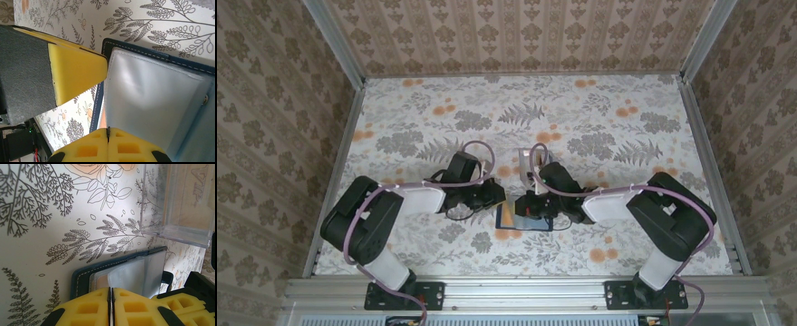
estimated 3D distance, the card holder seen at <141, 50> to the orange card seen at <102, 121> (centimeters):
8.2
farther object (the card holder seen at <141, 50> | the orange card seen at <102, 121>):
orange card
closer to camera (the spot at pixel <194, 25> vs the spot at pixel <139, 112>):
spot at pixel <194, 25>
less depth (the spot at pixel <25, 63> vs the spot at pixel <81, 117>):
spot at pixel <25, 63>
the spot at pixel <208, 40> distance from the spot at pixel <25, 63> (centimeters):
9.5
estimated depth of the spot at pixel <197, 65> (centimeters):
7.4
